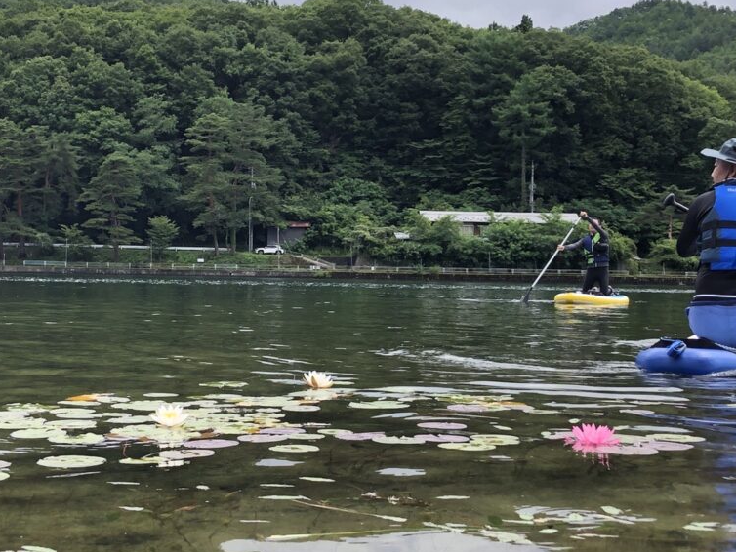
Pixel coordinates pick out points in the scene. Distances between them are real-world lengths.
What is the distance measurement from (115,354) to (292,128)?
6466cm

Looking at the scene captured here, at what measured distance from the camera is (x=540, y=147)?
7028 centimetres

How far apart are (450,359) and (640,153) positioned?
65.0m

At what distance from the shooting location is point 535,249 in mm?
56328

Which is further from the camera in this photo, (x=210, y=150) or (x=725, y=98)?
(x=725, y=98)

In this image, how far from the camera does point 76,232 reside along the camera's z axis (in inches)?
2358

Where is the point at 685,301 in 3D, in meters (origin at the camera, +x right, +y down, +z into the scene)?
(9.52, 0.78, 26.79)

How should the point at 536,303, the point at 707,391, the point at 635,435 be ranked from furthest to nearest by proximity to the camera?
the point at 536,303 → the point at 707,391 → the point at 635,435

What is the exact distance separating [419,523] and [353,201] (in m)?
65.1

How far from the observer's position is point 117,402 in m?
5.64

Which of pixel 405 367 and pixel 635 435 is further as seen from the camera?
pixel 405 367

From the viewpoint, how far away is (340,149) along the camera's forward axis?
7487cm

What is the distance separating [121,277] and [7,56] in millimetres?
38630

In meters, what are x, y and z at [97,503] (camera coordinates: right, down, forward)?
(-0.99, 0.83, 3.19)

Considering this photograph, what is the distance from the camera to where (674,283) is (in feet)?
164

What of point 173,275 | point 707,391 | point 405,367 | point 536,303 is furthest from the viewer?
point 173,275

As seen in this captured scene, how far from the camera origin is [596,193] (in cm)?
6912

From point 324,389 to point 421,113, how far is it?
70.6 m

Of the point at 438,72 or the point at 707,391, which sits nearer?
the point at 707,391

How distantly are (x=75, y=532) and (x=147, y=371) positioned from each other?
4692 mm

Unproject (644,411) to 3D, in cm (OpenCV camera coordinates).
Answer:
(173, 85, 558)

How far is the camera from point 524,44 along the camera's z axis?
241 ft

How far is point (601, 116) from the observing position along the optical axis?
7089 centimetres
